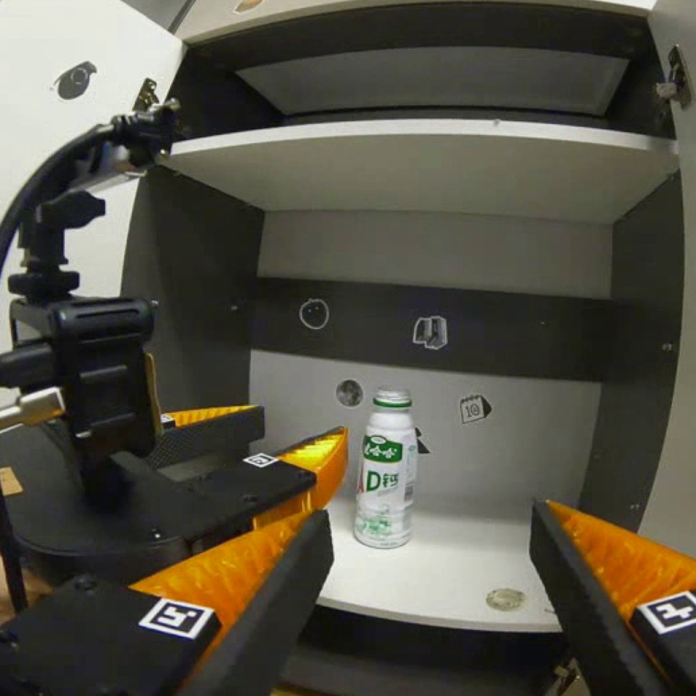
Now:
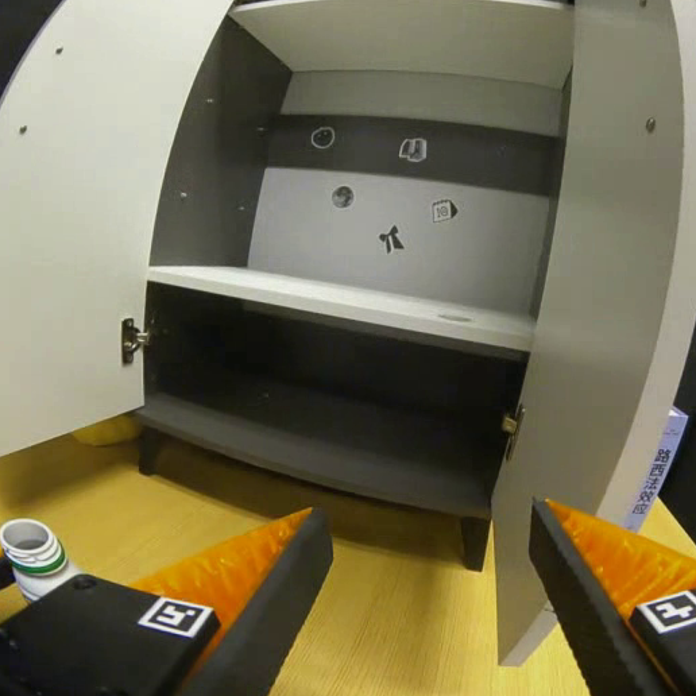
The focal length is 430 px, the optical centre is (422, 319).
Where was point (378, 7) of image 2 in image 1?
[363, 150]
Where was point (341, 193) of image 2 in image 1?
[347, 388]
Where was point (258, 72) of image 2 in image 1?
[214, 226]
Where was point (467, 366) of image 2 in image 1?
hidden
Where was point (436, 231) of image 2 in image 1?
[467, 434]
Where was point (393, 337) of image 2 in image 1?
hidden
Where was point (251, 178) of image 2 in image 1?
[235, 364]
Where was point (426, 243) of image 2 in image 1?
[456, 449]
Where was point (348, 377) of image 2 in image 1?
hidden
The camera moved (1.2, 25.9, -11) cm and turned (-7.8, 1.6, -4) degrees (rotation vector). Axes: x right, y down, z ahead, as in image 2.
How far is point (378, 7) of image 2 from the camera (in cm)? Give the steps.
In image 1: (363, 150)
Lens distortion: too large to triangulate
Depth by eye ≈ 43.1 cm
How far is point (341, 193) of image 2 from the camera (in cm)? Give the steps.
In image 1: (347, 388)
Lens distortion: too large to triangulate
Depth by eye ≈ 69.0 cm
